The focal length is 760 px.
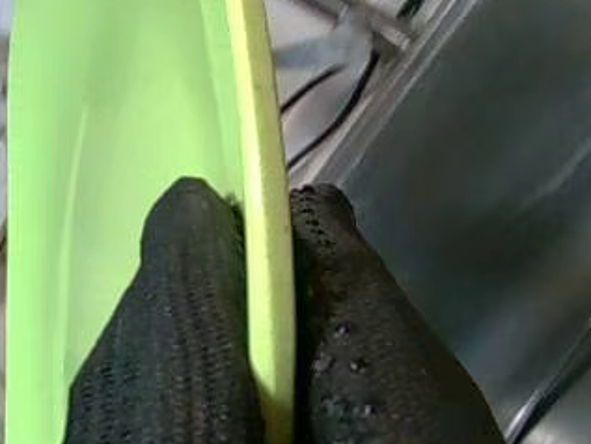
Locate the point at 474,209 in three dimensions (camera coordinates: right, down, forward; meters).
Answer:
(0.118, -0.009, 0.516)

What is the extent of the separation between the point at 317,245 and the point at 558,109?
43.7cm

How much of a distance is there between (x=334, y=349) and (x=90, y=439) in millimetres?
22

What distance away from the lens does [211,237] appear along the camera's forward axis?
0.077 metres

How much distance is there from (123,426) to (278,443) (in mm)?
14

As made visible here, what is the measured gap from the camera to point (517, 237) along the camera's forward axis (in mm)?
519

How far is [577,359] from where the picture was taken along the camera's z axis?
500mm

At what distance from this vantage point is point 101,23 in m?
0.188

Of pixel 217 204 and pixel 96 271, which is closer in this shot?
pixel 217 204

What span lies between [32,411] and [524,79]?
1.190 feet

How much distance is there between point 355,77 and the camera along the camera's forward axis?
1.888 ft

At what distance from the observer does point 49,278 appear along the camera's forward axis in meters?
0.230

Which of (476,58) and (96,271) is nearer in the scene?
(96,271)

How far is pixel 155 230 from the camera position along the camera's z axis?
82mm

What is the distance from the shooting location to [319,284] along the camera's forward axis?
0.072 metres

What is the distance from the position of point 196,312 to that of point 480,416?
0.99 inches

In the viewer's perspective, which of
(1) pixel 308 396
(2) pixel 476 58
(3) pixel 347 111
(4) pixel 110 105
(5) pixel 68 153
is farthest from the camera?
(3) pixel 347 111

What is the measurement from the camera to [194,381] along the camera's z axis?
0.061 metres

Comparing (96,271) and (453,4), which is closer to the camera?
(96,271)

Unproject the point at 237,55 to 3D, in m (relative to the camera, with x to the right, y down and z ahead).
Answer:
(-0.006, -0.018, 0.077)

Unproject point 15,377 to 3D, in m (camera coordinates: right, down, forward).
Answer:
(-0.089, 0.050, 0.233)

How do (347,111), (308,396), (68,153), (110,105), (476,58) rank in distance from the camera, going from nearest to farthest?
(308,396)
(110,105)
(68,153)
(476,58)
(347,111)
